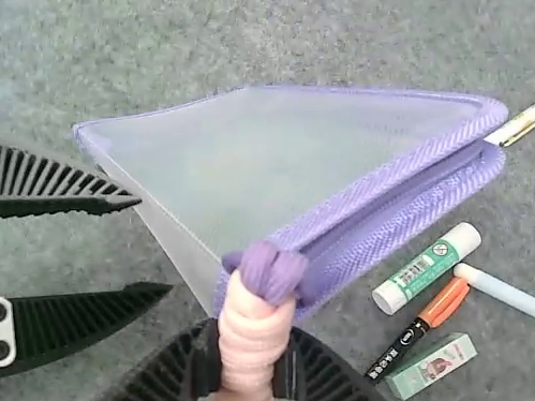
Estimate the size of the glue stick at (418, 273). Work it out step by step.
Physical span ~ 8.6 cm
Edge pixels: (377, 306), (475, 229)
Apparent span = sqrt((475 - 377)**2 + (306 - 229)**2) = 125 px
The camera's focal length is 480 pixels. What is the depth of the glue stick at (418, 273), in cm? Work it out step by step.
Depth = focal length * physical span / apparent span = 480 * 8.6 / 125 = 33.0 cm
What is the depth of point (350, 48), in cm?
35.5
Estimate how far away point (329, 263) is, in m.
0.144
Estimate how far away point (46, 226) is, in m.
0.310
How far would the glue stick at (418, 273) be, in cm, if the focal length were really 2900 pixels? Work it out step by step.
Depth = focal length * physical span / apparent span = 2900 * 8.6 / 125 = 199.5 cm
